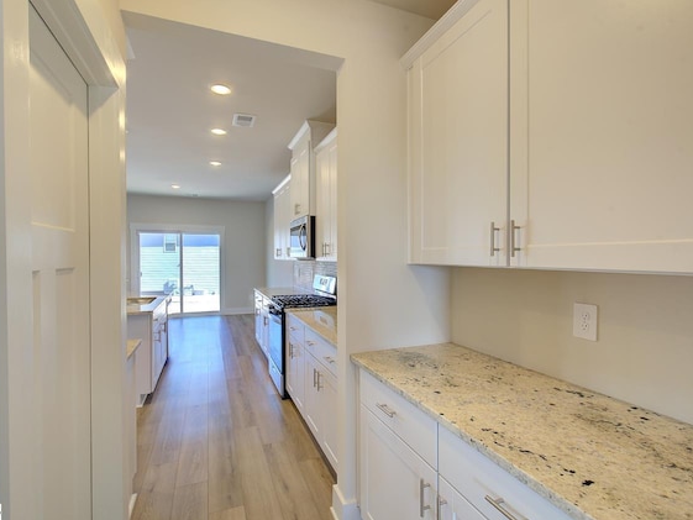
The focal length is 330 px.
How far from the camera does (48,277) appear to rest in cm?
96

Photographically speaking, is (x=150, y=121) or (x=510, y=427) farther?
(x=150, y=121)

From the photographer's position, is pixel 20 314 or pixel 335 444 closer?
pixel 20 314

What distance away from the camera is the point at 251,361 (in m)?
4.30

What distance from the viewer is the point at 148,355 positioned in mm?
3059

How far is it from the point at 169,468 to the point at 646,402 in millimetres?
2503

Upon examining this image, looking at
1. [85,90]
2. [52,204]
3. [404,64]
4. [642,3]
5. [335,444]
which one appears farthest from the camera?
[335,444]

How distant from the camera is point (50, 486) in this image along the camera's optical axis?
3.27 ft

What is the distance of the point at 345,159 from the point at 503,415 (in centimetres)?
120

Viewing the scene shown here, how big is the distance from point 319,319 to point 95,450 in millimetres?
1581

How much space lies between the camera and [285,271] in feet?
21.0

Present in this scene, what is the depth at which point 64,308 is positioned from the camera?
1081 millimetres

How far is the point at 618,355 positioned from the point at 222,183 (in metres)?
5.62

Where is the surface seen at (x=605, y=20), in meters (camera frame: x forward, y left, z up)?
(0.86, -0.67, 0.62)

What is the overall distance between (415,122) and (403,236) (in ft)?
1.79

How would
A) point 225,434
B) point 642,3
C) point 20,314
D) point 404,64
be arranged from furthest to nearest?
point 225,434
point 404,64
point 642,3
point 20,314

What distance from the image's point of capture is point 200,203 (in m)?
7.24

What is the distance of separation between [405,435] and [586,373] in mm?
687

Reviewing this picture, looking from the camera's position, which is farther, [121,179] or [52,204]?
[121,179]

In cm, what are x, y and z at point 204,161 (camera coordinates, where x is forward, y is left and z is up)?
(423, 183, 128)

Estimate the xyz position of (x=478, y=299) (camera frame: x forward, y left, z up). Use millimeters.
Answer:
(1652, -653, -195)

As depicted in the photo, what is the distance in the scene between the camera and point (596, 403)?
43.3 inches

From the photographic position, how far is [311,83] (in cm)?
233
